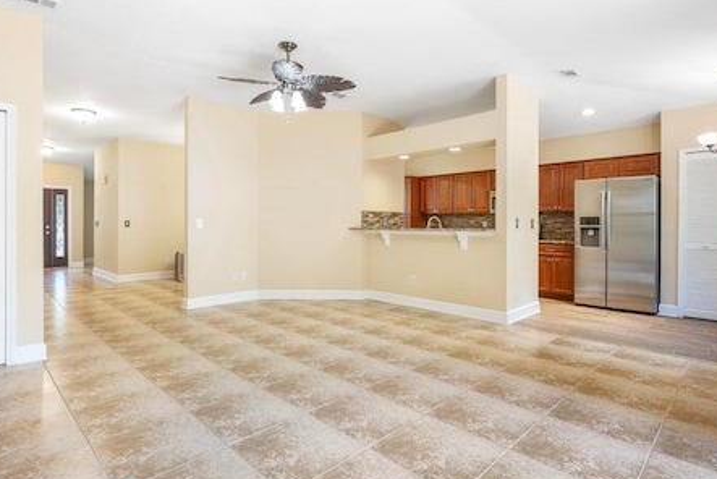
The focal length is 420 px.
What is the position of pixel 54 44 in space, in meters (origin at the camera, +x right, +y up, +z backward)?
(-2.94, 1.89, -3.91)

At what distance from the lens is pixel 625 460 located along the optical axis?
86.1 inches

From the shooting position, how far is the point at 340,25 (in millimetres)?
3535

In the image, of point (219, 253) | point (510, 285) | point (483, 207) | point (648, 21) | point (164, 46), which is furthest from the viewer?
point (483, 207)

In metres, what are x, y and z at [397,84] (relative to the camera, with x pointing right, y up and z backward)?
(0.48, 1.94, -5.14)

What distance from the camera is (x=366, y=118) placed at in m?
6.50

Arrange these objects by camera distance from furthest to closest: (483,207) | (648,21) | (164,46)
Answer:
(483,207)
(164,46)
(648,21)

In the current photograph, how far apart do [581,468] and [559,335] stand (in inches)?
105

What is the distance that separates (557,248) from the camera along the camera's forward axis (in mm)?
6998

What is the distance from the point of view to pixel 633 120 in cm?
620

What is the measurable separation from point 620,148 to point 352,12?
534 centimetres

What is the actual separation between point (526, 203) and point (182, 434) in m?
4.50

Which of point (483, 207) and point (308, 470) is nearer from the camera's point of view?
point (308, 470)

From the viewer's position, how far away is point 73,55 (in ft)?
13.7

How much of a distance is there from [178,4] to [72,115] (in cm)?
440

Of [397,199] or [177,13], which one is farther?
[397,199]

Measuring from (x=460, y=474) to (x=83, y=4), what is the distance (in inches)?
164

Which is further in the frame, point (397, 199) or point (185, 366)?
point (397, 199)

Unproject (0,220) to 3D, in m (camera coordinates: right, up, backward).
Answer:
(-2.93, 0.16, -3.36)

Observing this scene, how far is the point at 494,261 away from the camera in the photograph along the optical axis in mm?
5052

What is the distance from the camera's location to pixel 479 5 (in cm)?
316

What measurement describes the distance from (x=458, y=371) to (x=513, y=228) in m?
2.24

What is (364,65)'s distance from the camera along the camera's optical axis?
4489 millimetres
